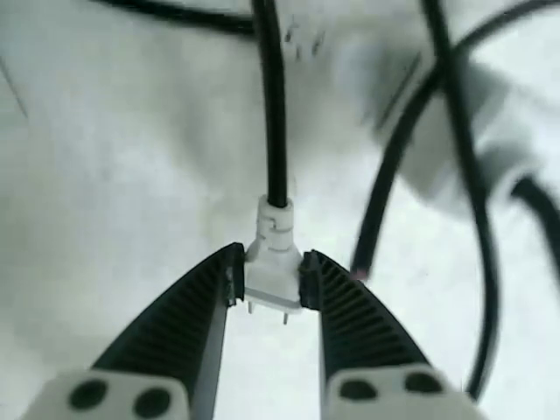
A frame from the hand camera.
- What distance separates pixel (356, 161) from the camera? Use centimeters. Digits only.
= 13.2
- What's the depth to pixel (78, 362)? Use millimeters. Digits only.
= 196
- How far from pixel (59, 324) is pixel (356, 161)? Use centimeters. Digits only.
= 15.4
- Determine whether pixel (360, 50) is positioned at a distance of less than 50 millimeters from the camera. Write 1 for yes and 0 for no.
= 0
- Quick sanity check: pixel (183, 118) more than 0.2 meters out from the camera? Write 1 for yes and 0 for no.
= 0
